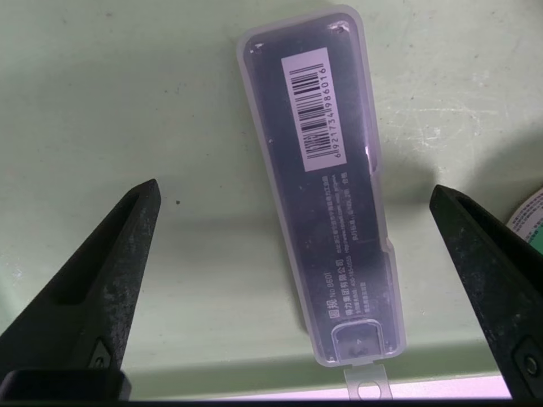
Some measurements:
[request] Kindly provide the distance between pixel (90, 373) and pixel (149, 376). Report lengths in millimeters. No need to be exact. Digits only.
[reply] 121
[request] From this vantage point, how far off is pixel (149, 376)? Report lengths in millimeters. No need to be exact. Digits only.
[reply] 167
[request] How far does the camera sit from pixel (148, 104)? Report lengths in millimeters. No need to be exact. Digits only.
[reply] 122
